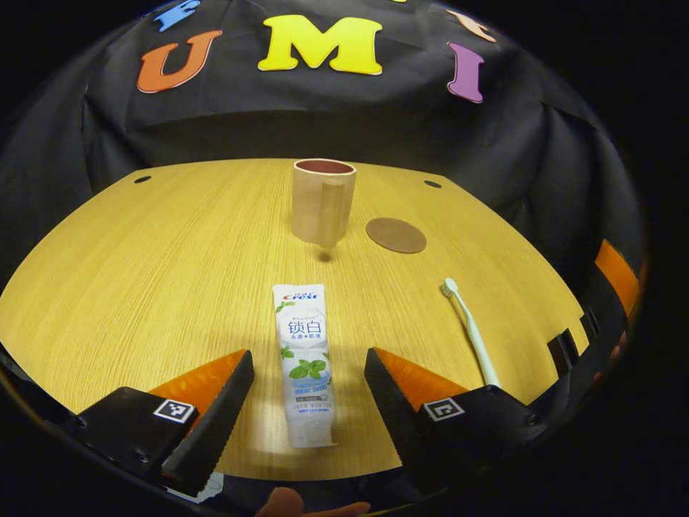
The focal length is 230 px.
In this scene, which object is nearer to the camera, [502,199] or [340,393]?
[340,393]

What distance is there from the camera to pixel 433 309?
239 mm

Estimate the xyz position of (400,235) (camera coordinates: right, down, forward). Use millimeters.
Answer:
(89, -40, 351)

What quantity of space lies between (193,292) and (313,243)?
0.544 feet

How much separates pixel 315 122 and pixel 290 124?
84 mm

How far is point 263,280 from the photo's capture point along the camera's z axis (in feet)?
0.763

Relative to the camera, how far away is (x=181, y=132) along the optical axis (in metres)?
0.533

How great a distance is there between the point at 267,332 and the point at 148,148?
2.985 feet

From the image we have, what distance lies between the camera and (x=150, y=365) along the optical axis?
0.400 feet

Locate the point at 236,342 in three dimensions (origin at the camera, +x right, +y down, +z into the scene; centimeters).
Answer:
(-9.0, 8.2, 16.7)

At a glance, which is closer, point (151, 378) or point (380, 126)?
point (151, 378)

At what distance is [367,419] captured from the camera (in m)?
0.133

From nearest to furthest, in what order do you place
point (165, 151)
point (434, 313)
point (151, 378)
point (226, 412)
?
point (226, 412) → point (151, 378) → point (434, 313) → point (165, 151)

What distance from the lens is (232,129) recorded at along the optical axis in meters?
0.592

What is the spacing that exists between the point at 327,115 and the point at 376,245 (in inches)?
23.76

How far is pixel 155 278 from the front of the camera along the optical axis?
7.85 inches

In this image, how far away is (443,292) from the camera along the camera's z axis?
26.1 cm

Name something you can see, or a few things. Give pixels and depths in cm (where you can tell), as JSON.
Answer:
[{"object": "toothpaste", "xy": [305, 362]}, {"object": "desktop", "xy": [156, 287], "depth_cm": 19.0}, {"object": "cup", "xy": [323, 201]}, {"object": "toothbrush", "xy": [471, 333], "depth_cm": 20.6}, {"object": "round brown coaster", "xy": [396, 235], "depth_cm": 35.0}]
